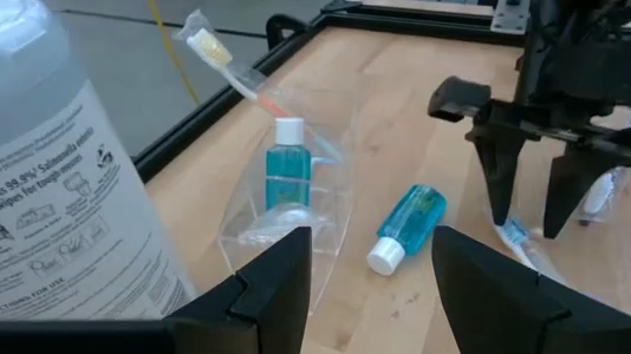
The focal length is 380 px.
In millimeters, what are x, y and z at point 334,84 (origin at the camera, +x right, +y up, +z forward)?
(27, 128, 525)

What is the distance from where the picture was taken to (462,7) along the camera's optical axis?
0.683 metres

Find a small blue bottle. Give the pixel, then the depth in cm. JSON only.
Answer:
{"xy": [287, 169], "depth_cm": 30.1}

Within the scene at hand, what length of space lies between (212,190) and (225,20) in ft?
10.302

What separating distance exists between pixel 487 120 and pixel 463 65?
307mm

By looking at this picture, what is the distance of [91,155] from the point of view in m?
0.166

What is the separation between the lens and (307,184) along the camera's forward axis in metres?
0.314

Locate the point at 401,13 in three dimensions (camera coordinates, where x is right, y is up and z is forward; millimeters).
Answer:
(151, 289, 662)

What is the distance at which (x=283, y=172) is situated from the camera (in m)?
0.302

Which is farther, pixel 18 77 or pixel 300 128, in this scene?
pixel 300 128

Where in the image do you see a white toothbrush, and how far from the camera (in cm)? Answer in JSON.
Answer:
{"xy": [228, 65], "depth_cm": 28.9}

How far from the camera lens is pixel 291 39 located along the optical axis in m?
0.614

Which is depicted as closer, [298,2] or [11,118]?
[11,118]

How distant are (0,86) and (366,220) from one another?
26.3 centimetres

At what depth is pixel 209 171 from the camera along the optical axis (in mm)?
404

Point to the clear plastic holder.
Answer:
(297,211)

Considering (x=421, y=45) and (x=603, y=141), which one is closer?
(x=603, y=141)

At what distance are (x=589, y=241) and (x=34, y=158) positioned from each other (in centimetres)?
36.0

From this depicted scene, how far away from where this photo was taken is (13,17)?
14.2 cm

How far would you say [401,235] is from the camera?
294mm
